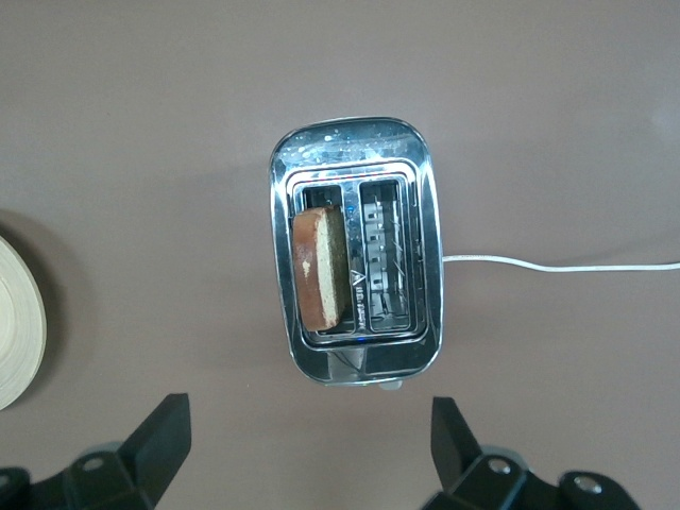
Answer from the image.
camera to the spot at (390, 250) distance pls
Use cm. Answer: 39 cm
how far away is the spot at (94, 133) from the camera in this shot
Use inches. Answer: 22 in
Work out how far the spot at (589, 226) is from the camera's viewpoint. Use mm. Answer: 549 mm
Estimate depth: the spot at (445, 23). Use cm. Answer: 52 cm
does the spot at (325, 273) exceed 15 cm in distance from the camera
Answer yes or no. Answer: Yes
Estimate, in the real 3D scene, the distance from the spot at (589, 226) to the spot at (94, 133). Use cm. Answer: 68 cm
